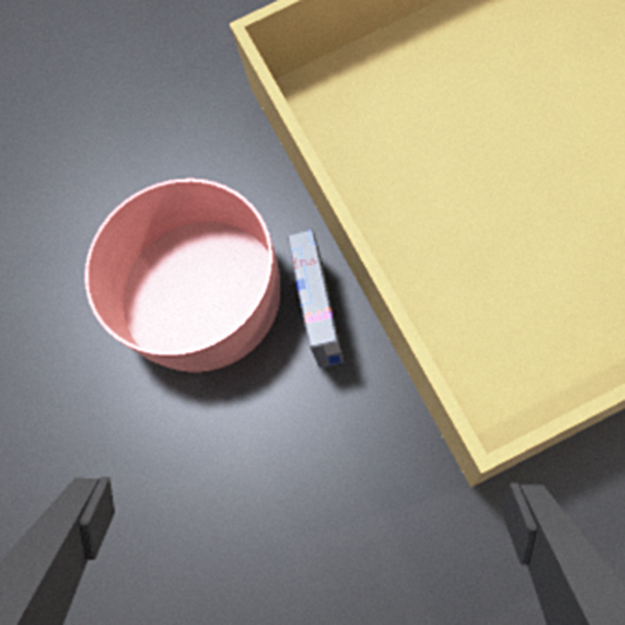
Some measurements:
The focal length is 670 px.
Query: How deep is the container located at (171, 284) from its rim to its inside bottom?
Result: Approximately 0.035m
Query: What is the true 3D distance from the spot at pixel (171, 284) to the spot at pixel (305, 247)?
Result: Approximately 0.080m
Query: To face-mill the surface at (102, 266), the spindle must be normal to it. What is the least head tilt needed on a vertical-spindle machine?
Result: Approximately 88 degrees
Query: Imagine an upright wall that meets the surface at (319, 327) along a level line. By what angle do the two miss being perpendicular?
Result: Approximately 0 degrees
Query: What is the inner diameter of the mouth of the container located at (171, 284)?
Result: Approximately 0.086m
